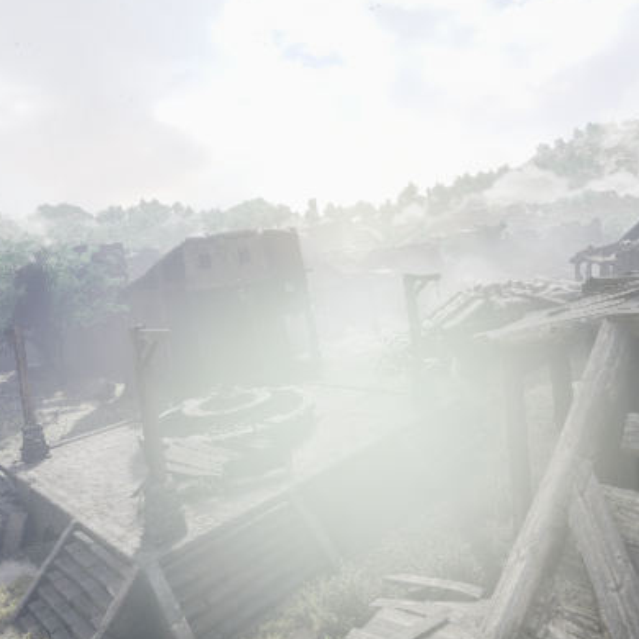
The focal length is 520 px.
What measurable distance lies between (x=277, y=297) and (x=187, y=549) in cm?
2391

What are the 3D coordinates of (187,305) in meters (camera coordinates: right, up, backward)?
(-10.17, 1.24, -42.03)

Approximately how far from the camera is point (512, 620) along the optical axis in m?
5.61

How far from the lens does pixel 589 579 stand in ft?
17.9

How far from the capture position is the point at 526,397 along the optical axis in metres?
22.9

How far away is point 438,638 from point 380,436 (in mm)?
8474

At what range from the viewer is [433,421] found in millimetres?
18037

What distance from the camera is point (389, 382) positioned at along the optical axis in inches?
1097

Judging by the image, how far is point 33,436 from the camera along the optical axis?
19950mm

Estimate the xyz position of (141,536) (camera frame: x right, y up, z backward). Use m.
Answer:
(-3.95, -4.83, -12.75)

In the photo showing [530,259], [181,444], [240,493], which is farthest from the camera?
[530,259]

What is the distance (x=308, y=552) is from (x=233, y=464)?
3296 mm

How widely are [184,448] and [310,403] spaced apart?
4902 millimetres

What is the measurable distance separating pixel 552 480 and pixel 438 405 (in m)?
12.1

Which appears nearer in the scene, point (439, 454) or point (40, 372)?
point (439, 454)

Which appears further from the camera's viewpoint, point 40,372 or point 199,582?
point 40,372

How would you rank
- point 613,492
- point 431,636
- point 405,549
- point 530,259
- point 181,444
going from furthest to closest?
point 530,259 > point 181,444 > point 405,549 > point 431,636 > point 613,492

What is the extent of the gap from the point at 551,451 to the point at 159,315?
27849 millimetres

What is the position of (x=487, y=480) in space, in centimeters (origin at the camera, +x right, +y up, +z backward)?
(499, -469, -1567)

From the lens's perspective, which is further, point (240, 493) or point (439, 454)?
point (439, 454)

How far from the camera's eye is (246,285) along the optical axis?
34.8 m

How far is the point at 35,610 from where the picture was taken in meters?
13.1

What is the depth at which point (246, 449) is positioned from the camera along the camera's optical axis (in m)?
17.0
